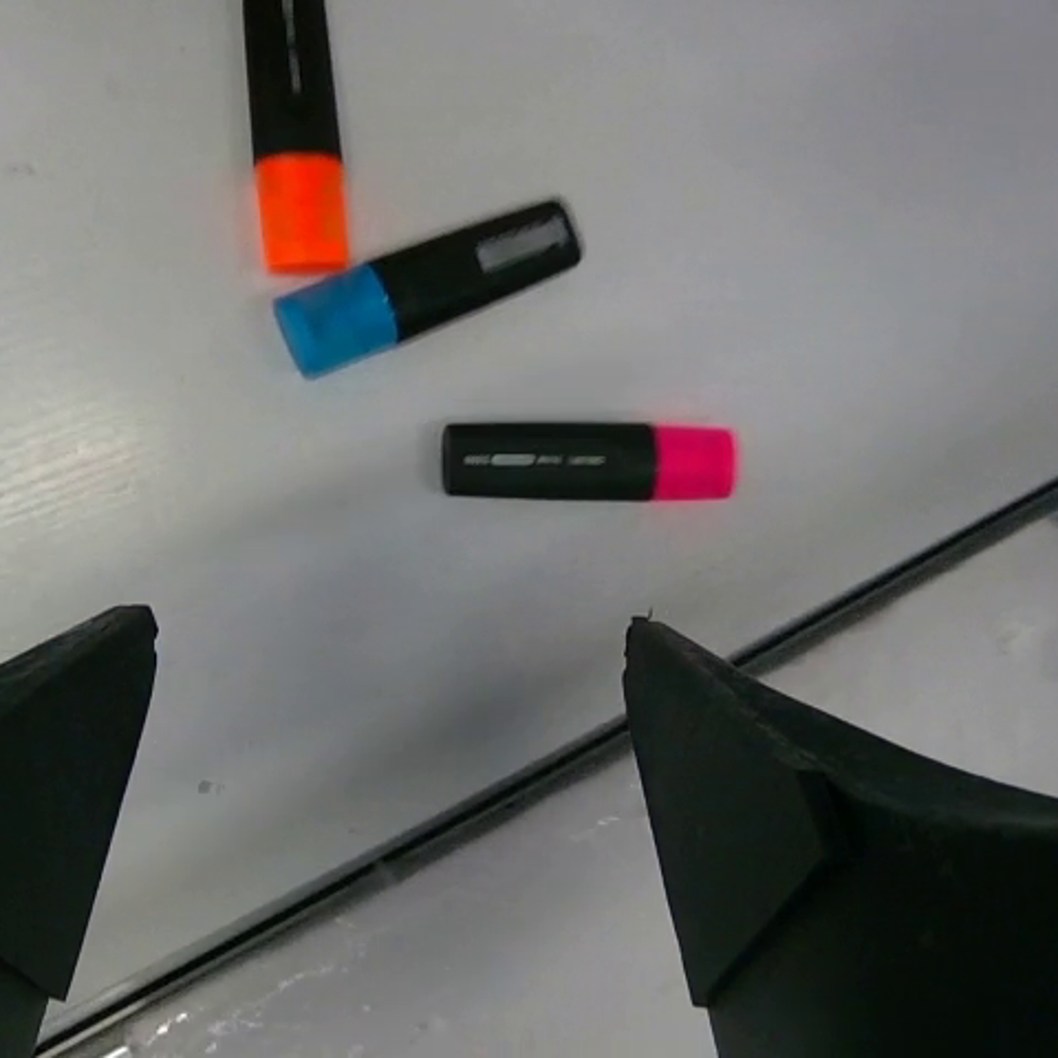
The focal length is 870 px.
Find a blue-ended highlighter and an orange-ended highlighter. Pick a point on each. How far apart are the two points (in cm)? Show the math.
Blue-ended highlighter: at (358, 314), depth: about 26.3 cm
Orange-ended highlighter: at (289, 38), depth: about 25.7 cm
Difference in the image plane: about 8.4 cm
Depth difference = 26.3 - 25.7 = 0.6 cm
Total distance = sqrt(difference in the image plane^2 + depth difference^2) = sqrt(8.4^2 + 0.6^2) = 8.4 cm
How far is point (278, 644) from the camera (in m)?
0.277
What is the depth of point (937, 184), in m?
0.341
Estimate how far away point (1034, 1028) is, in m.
0.054
